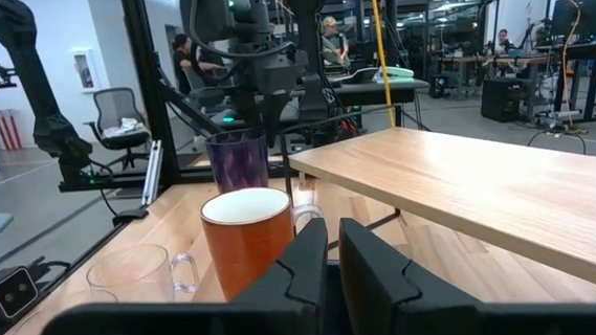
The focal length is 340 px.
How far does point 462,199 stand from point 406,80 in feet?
3.161

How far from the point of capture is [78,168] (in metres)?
0.822

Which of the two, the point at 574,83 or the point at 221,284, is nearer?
the point at 221,284

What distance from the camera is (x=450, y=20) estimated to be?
4.239 meters

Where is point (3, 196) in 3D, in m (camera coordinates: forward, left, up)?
(3.126, 2.690, -0.264)

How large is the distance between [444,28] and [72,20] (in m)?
4.385

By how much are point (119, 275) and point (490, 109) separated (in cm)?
451.4

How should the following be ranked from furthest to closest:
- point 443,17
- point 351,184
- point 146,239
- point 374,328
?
point 443,17, point 146,239, point 351,184, point 374,328

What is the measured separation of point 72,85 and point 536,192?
15.342 ft

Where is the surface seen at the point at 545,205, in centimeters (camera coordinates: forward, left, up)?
(23.2, -17.4, -2.7)

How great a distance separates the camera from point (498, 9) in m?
4.021

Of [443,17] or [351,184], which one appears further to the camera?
[443,17]

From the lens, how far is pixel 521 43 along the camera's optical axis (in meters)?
3.967

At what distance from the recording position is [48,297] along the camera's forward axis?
43.3cm

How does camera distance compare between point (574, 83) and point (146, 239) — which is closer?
point (146, 239)

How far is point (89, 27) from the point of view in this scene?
386.6 centimetres

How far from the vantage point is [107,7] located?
402.2 centimetres

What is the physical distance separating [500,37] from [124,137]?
14.105 ft

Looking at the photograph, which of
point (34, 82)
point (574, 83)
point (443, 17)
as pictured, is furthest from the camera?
point (443, 17)

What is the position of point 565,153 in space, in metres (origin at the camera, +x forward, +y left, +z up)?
(0.331, -0.268, 0.014)

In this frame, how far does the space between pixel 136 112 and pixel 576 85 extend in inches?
172.94

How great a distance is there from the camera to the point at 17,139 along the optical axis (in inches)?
157.83

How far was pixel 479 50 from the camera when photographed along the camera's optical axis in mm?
4230
